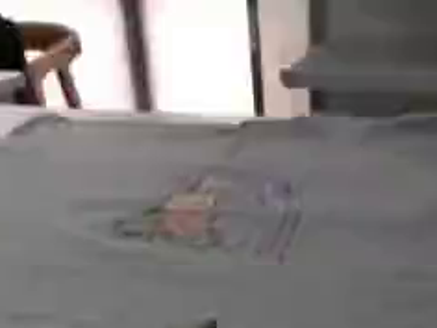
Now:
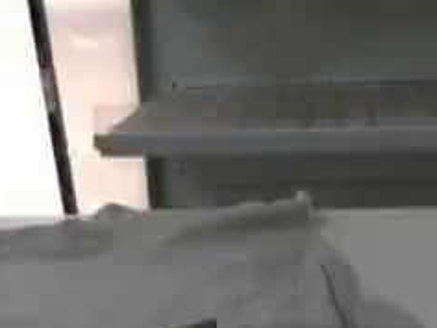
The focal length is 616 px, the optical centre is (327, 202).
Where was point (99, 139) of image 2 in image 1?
[283, 72]
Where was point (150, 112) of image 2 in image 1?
[321, 53]
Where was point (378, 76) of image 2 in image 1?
out of view
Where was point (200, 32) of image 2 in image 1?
out of view
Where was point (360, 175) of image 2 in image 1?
out of view
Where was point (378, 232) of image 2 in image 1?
out of view
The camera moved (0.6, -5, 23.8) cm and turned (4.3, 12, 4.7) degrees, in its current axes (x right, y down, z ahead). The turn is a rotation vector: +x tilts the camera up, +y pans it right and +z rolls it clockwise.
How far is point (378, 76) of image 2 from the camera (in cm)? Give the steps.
Same point in image 1: out of view, so can't triangulate
Estimated depth: about 137.9 cm
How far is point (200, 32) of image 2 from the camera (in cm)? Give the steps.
Same point in image 1: out of view, so can't triangulate
Estimated depth: about 135.3 cm
